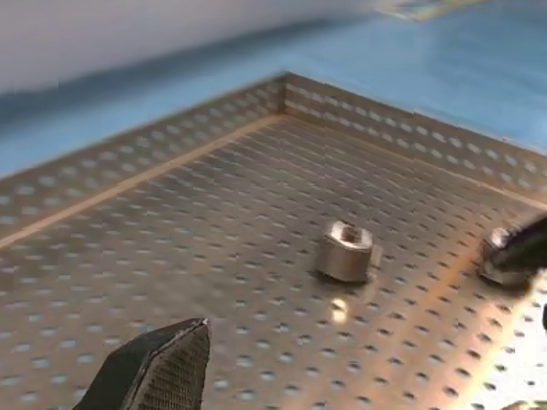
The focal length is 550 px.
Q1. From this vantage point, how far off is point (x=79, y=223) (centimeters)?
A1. 33.2 centimeters

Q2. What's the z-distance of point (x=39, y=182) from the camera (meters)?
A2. 0.344 meters

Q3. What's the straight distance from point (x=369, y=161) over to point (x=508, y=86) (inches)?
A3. 10.1 inches

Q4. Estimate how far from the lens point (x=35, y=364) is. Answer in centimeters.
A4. 24.2 centimeters

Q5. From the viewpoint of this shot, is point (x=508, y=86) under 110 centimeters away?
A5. yep

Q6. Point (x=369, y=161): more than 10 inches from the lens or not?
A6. yep

